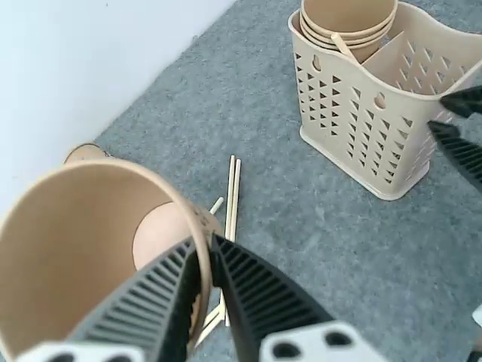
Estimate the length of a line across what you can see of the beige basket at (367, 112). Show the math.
Actual size: about 13.4 cm
Edges: (293, 46), (436, 119)
Size in pixels = sqrt((436 - 293)^2 + (119 - 46)^2) = 161 px
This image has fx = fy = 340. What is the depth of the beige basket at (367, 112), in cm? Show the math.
Distance from the camera = focal length * actual size / size in pixels = 340 * 13.4 / 161 = 28.3 cm
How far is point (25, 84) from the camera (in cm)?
39.9
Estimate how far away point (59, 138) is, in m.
0.462
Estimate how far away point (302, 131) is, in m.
0.423
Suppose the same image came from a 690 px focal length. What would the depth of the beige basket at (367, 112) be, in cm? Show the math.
Distance from the camera = focal length * actual size / size in pixels = 690 * 13.4 / 161 = 57.4 cm
